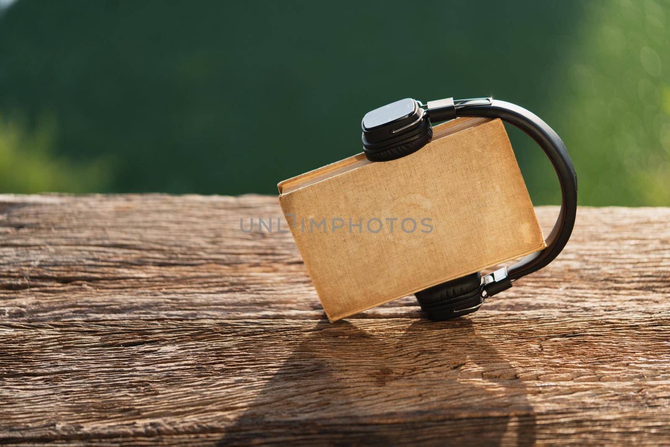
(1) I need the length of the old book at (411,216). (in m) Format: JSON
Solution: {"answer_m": 0.188}
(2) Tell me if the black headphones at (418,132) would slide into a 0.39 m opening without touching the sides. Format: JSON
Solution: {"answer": true}
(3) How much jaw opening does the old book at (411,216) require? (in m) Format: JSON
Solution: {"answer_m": 0.105}
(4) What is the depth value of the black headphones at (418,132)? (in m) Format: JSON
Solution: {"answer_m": 0.536}
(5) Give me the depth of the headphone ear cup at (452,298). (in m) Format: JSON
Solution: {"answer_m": 0.575}
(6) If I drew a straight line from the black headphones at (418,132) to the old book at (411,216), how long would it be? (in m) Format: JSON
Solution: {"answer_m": 0.069}
